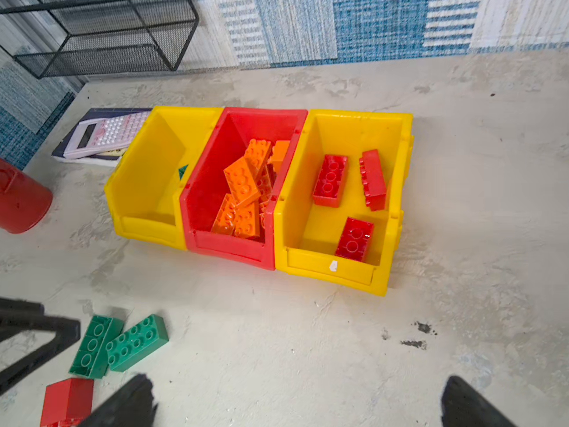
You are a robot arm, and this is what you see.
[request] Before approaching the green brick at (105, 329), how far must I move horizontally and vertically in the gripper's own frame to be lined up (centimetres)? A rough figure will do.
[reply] left by 23 and down by 17
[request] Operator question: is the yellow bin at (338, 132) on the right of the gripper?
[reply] Yes.
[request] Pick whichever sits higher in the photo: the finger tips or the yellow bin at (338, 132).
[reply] The yellow bin at (338, 132).
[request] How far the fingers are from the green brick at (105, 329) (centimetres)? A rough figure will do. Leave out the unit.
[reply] 36
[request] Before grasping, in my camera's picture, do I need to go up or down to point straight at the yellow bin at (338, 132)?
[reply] up
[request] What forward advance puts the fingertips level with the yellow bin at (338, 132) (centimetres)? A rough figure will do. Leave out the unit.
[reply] 31
